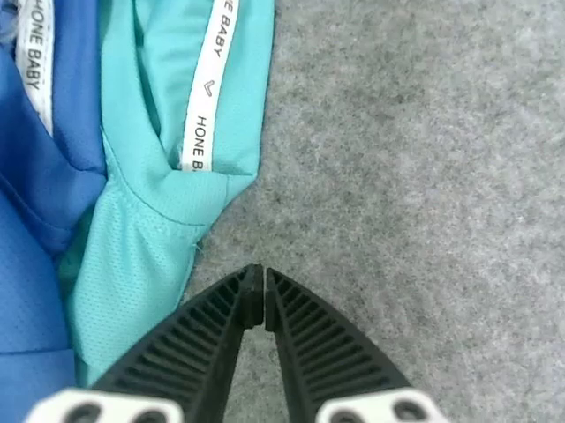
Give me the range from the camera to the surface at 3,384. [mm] Roughly 104 millimeters.
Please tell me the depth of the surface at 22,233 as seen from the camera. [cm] I'd estimate 11.3 centimeters.
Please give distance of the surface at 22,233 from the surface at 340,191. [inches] Roughly 3.9 inches.
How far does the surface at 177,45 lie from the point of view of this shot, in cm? The camera is 14.7 centimeters from the surface at 177,45.
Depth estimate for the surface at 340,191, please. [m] Its depth is about 0.143 meters.
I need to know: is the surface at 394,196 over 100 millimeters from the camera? Yes
